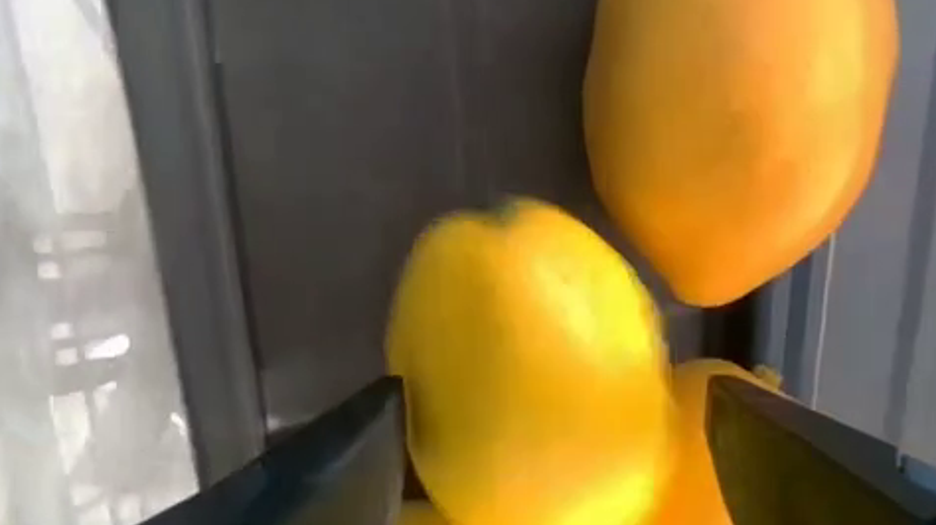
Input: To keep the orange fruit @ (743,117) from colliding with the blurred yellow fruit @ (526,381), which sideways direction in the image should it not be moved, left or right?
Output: Left
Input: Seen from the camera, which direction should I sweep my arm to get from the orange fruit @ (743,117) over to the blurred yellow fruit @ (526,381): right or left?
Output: Left
